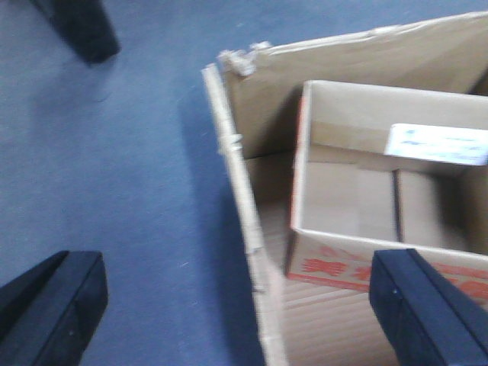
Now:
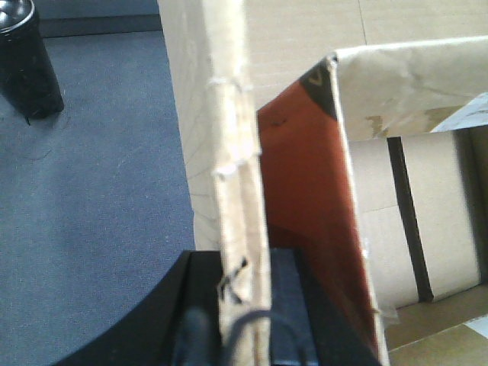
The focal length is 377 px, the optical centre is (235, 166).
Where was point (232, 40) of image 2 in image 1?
moved
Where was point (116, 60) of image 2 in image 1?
out of view
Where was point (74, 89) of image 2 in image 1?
[129, 29]
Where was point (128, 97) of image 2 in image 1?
[182, 32]
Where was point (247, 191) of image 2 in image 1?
moved
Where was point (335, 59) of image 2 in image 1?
moved
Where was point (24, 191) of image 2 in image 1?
[90, 131]
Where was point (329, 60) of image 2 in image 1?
moved
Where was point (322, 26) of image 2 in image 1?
out of view
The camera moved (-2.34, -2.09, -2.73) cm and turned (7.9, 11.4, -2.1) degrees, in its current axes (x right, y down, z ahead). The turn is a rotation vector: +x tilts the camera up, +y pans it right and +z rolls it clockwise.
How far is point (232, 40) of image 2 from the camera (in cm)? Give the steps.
Match in image 1: it moved, so can't triangulate
Depth by eye: about 8.0 cm
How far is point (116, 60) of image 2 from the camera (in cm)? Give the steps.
Match in image 1: out of view, so can't triangulate
Depth by eye: about 69.0 cm
